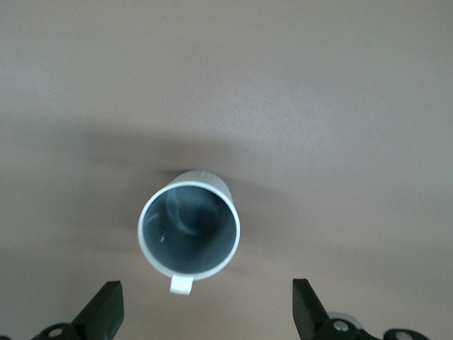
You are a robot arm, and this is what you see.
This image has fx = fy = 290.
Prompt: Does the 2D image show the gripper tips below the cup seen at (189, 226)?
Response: yes

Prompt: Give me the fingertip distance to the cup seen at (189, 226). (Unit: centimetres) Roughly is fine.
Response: 17

